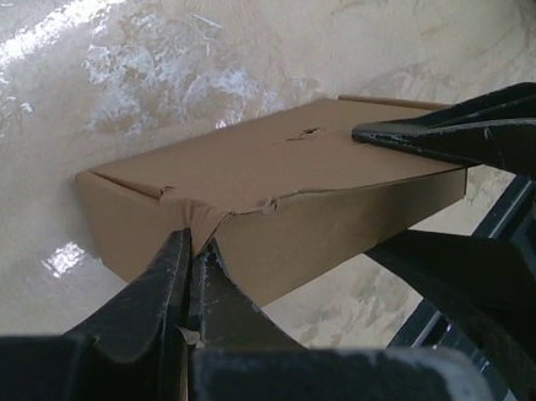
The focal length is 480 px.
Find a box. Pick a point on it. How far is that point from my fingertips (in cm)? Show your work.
Where the fingertips would meet: pixel (193, 241), depth ≈ 14.8 cm
Box: pixel (294, 198), depth ≈ 16.4 cm
Ahead = object depth − fingertip depth = 16.4 − 14.8 = 1.6 cm
Right of the fingertips ≈ 3.4 cm
Down from the fingertips ≈ -1.2 cm
Total distance = √(ahead² + right² + down²) = √(1.6² + 3.4² + (-1.2)²) = 3.9 cm
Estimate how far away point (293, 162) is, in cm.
20.0
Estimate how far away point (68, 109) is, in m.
0.242
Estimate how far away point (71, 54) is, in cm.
24.2
